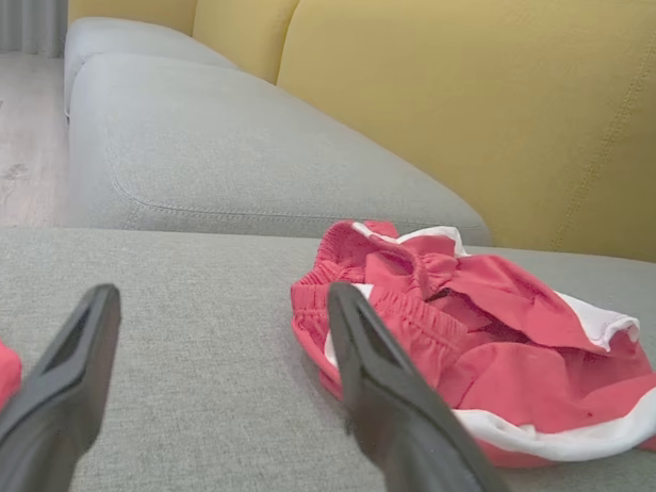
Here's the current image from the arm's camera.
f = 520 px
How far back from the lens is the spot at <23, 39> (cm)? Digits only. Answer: 297.4
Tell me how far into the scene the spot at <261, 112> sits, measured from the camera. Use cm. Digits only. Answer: 97.2
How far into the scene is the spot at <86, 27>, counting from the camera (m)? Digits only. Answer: 1.943
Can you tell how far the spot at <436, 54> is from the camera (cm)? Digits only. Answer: 100.7
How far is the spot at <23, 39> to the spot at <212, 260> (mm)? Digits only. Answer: 3422
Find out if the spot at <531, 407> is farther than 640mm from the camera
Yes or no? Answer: No
